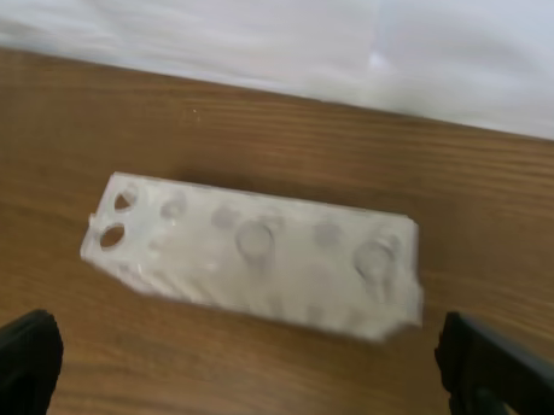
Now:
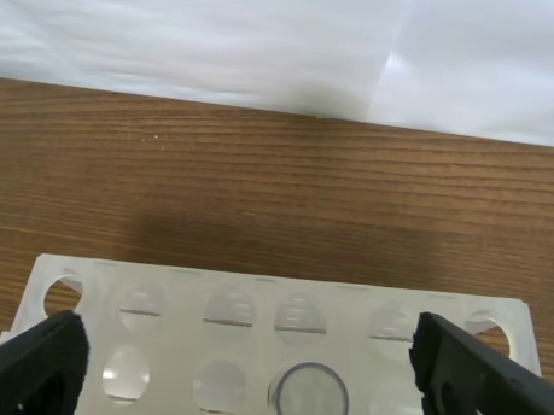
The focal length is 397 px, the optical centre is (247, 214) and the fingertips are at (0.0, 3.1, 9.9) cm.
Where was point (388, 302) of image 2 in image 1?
[325, 214]
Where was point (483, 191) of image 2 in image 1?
[445, 165]
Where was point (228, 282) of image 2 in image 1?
[229, 197]
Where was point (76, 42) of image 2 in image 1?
[138, 36]
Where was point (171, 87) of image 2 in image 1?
[209, 73]
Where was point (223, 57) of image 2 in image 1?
[248, 51]
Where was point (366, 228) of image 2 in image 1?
[348, 188]
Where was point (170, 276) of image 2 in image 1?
[192, 191]
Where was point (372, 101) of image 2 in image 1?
[363, 91]
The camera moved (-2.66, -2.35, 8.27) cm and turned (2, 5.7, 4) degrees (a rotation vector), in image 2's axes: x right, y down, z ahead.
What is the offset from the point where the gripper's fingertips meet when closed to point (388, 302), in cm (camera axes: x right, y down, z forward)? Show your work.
Match in image 1: (325, 214)
Lens distortion: small
Without the rotation = (325, 214) rotated by (-2, -5.7, -4) degrees = (285, 224)
Shift in x = 285 - 388 = -103 px
Pixels from centre = 285 - 247 = 38 px
Depth = (focal length * move right - pixels from centre * move ahead) / shift = (397 * (-2.66) - 38 * 8.27) / (-103) = (-1056.02 - 314.26) / (-103) = -1370.28 / (-103) = 13.3 cm
Right of the camera = (x - centre x) * depth / focal length = (388 - 247) * 13.3 / 397 = 4.7 cm
Down from the camera = (y - centre y) * depth / focal length = (302 - 214) * 13.3 / 397 = 2.9 cm
From the fingertips = (right, down, depth) - fingertips = (4.7, 2.9, 13.3) - (0.0, 3.1, 9.9) = (4.7, -0.2, 3.4) cm
Would closing now pinch that exact spot? no
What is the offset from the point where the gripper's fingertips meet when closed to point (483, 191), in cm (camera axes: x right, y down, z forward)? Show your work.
Match in image 1: (445, 165)
Lens distortion: small
Without the rotation = (445, 165) rotated by (-2, -5.7, -4) degrees = (394, 169)
Shift in x = 394 - 483 = -89 px
Pixels from centre = 394 - 247 = 147 px
Depth = (focal length * move right - pixels from centre * move ahead) / shift = (397 * (-2.66) - 147 * 8.27) / (-89) = (-1056.02 - 1215.69) / (-89) = -2271.71 / (-89) = 25.5 cm
Right of the camera = (x - centre x) * depth / focal length = (483 - 247) * 25.5 / 397 = 15.2 cm
Down from the camera = (y - centre y) * depth / focal length = (191 - 214) * 25.5 / 397 = -1.5 cm
From the fingertips = (right, down, depth) - fingertips = (15.2, -1.5, 25.5) - (0.0, 3.1, 9.9) = (15.2, -4.6, 15.6) cm
Would closing now pinch that exact spot? no
